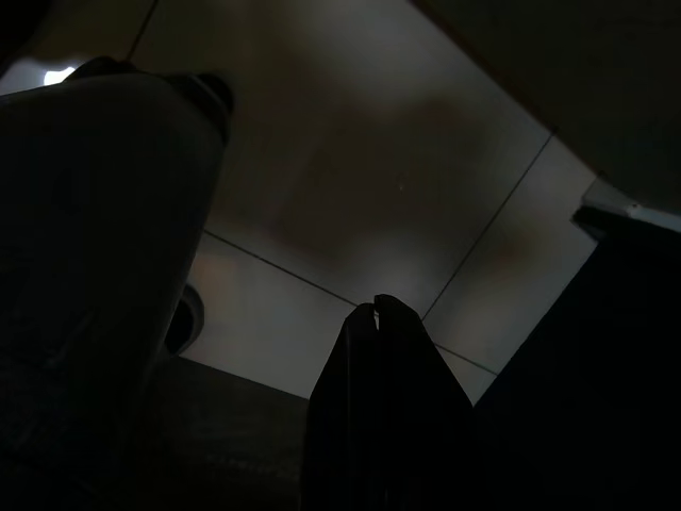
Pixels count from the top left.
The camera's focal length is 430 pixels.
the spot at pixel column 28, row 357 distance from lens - 8 cm
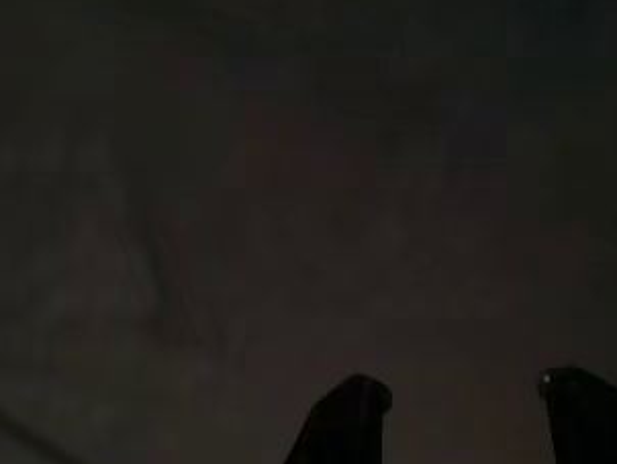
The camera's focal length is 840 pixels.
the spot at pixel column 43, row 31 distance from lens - 17 cm
